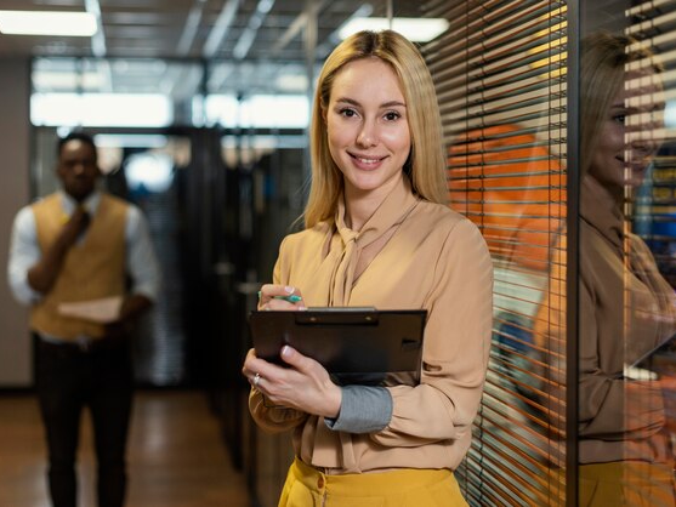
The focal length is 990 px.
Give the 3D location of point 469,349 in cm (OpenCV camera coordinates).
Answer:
(20, 14, 149)

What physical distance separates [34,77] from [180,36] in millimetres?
1732

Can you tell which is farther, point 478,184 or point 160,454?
point 160,454

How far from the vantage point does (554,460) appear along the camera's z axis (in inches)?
62.0

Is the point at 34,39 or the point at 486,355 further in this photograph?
the point at 34,39

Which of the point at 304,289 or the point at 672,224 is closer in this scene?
the point at 672,224

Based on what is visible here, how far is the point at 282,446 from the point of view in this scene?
379 cm

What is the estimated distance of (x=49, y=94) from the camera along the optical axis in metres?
8.42

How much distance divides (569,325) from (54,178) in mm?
7443

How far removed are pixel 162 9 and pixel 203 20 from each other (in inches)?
15.6

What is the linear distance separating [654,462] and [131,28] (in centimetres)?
623

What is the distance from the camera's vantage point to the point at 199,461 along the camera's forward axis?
6089 millimetres

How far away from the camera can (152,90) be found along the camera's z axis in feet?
28.0

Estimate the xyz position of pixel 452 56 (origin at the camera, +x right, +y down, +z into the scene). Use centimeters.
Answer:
(24, -42, 212)

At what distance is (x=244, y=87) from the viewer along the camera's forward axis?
5181 millimetres

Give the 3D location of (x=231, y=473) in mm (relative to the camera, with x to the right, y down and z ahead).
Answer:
(-623, 1286, 5812)

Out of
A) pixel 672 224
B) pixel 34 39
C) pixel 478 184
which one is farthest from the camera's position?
pixel 34 39

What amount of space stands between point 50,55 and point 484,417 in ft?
23.5

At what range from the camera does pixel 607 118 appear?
1.38 m

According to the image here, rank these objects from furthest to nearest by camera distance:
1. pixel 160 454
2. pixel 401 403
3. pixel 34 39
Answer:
pixel 34 39 → pixel 160 454 → pixel 401 403

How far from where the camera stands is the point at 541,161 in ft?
5.33

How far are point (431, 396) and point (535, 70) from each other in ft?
1.90

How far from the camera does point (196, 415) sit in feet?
24.8
